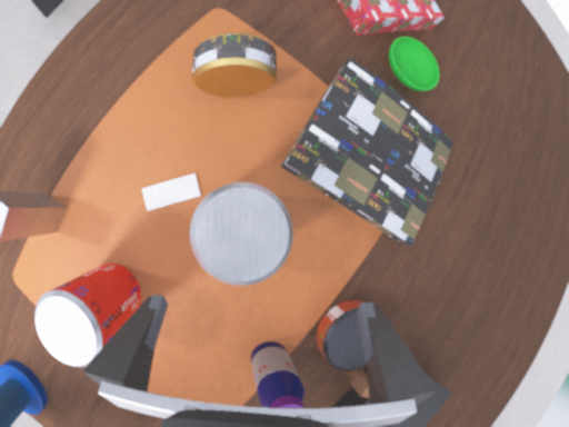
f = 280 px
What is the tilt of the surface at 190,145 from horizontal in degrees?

0

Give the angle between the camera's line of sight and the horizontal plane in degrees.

78

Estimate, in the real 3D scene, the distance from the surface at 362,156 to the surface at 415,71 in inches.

7.1

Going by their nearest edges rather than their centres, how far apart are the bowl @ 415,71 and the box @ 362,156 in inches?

1.1

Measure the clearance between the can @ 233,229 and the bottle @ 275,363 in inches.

4.1

